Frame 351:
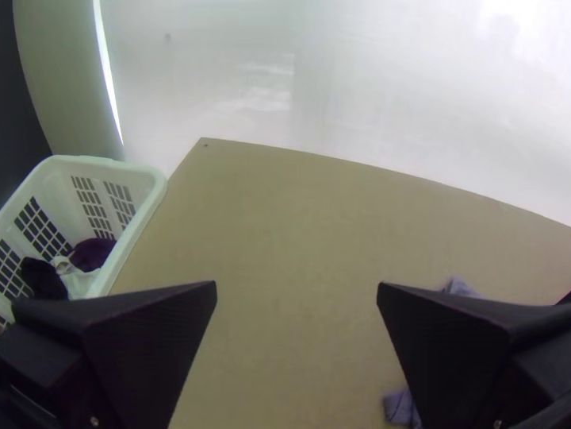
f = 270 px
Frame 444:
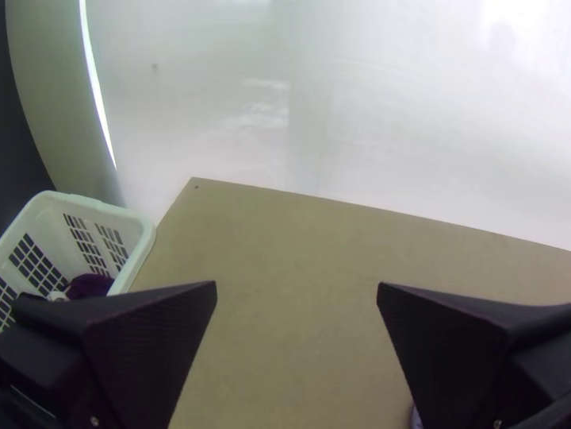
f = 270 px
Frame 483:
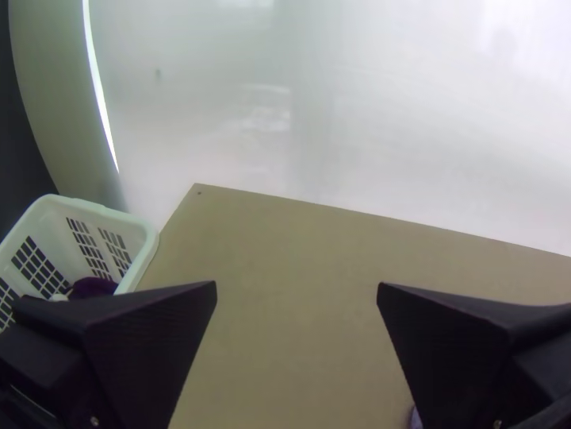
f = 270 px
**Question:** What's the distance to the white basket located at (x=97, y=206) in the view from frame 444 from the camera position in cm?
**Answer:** Approximately 41.7 cm

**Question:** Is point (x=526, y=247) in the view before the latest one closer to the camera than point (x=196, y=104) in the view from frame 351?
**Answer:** Yes

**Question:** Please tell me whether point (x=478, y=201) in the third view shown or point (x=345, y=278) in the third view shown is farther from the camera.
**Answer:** Point (x=478, y=201) in the third view shown

